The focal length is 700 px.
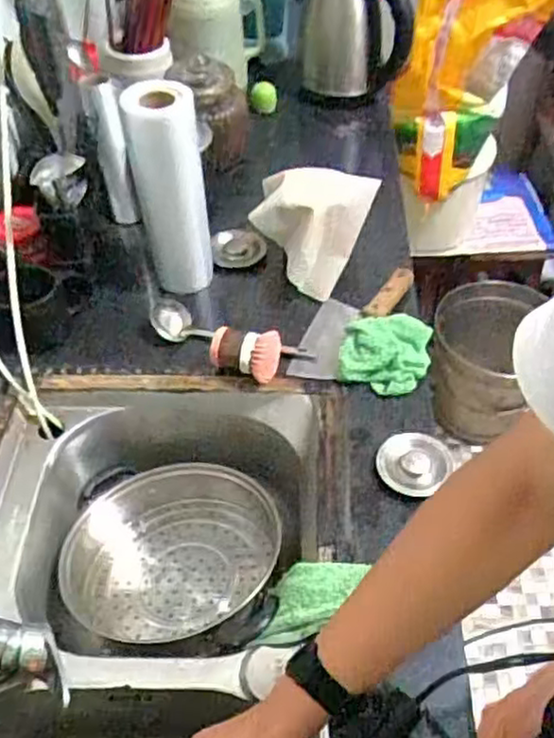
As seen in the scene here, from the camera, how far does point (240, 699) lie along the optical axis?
63.8 centimetres

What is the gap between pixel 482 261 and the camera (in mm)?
1633

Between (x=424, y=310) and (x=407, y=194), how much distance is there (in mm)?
321

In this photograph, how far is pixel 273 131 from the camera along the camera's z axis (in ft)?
3.85

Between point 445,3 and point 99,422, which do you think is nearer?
point 99,422

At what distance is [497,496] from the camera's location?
1.354 feet

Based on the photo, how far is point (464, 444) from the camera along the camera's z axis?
166.9 cm

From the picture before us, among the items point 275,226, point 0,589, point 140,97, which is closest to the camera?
point 0,589

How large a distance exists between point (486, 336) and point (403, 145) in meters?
0.48

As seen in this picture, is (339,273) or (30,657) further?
(339,273)

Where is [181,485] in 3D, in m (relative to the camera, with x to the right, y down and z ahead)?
(-0.123, 0.150, 0.893)

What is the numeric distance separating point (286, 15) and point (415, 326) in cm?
74.6

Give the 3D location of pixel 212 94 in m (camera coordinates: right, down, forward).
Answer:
(-0.093, -0.398, 1.070)

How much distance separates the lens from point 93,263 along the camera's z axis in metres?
0.95

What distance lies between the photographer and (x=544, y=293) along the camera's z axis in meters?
1.64

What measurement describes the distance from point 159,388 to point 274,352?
0.485 ft

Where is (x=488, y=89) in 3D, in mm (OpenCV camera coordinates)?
(402, -526, 1365)

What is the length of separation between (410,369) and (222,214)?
466mm

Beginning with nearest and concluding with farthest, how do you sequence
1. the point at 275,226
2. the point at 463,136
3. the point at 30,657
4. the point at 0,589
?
the point at 30,657 < the point at 0,589 < the point at 275,226 < the point at 463,136

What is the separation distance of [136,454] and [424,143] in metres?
0.88

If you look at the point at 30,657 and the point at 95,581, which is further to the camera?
the point at 95,581

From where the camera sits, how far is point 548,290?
1.66m

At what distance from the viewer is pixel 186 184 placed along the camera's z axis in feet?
2.95
